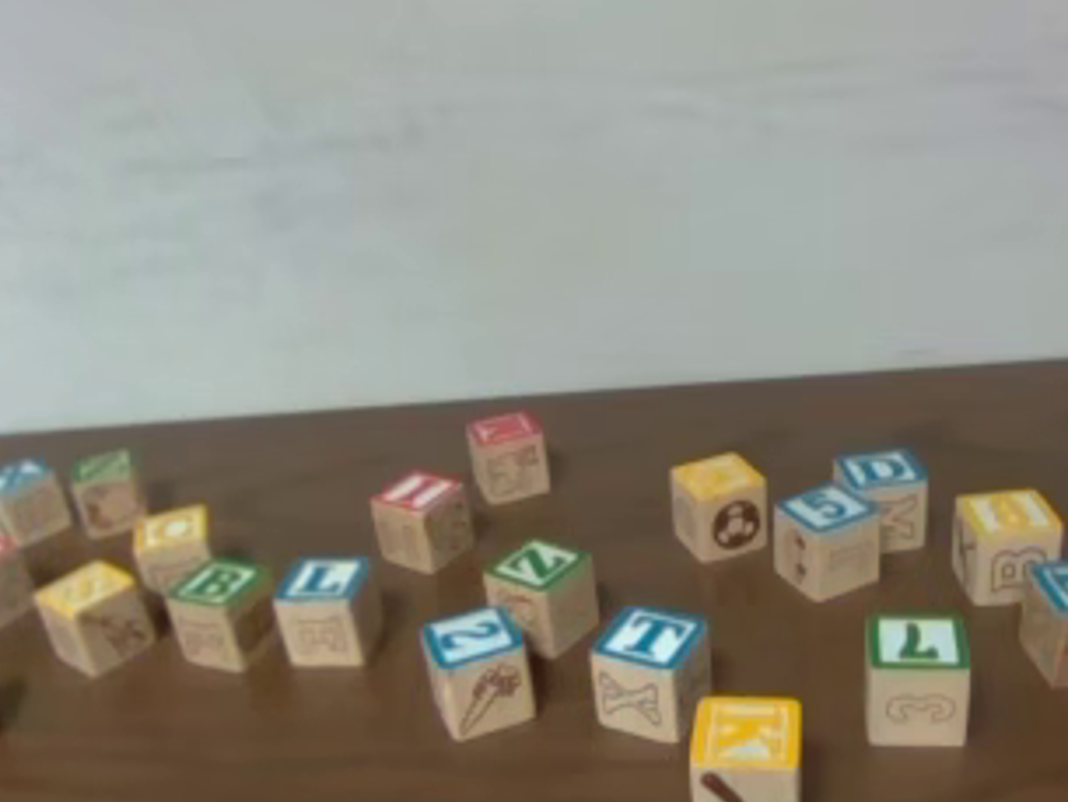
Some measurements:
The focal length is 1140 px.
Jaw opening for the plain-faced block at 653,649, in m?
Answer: Something like 0.037m.
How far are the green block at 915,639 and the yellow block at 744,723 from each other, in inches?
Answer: Just about 2.6in.
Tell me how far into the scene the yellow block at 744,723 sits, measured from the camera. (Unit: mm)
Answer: 325mm from the camera.
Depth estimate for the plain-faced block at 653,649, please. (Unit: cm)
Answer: It's roughly 36.0cm from the lens.
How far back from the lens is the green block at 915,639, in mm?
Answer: Approximately 349mm.
